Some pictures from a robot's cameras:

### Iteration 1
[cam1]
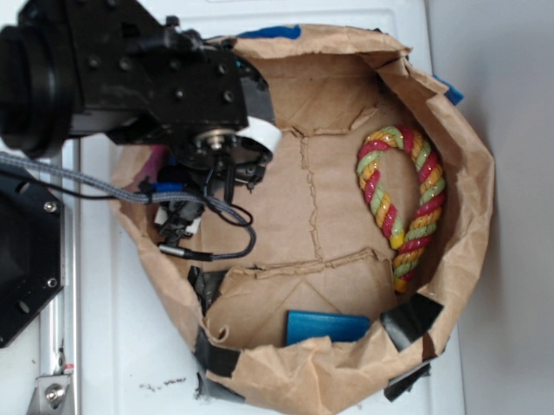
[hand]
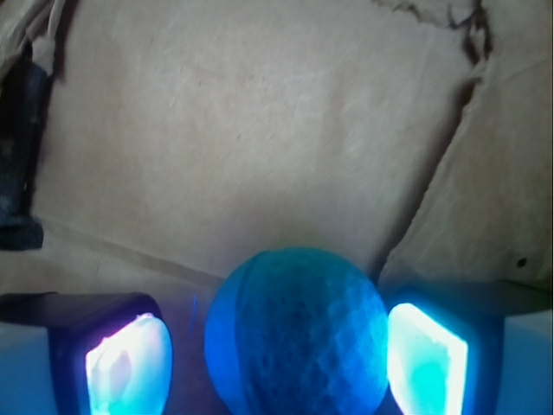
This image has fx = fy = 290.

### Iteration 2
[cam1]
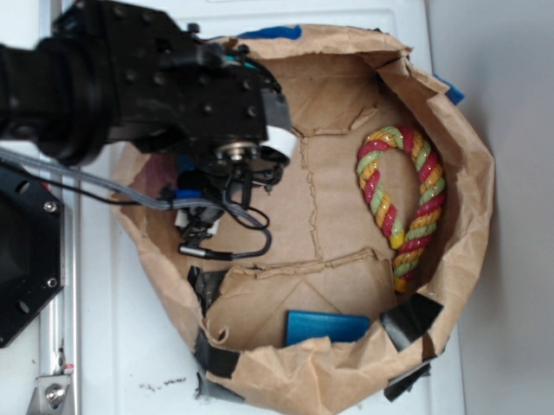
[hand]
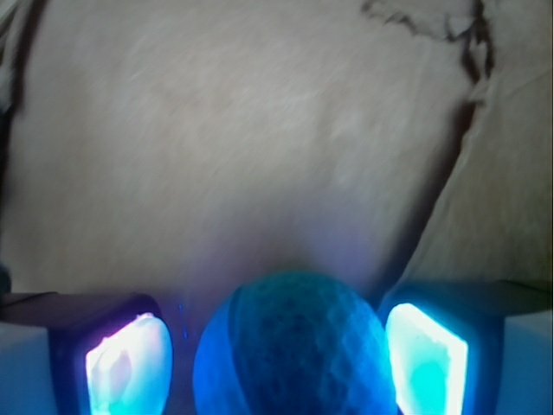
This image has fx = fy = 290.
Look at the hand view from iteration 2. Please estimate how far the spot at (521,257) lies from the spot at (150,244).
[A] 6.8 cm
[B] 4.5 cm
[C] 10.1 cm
[C]
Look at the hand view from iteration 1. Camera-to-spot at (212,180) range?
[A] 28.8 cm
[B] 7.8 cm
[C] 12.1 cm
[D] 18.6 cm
[B]
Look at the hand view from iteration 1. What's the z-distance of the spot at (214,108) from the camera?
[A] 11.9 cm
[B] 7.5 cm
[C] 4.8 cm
[B]
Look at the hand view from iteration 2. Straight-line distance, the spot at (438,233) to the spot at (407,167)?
1.9 cm
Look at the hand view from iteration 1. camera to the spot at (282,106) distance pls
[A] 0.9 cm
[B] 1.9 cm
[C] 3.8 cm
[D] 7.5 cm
[D]
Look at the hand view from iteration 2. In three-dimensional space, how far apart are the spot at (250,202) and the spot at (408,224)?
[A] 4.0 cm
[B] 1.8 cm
[A]
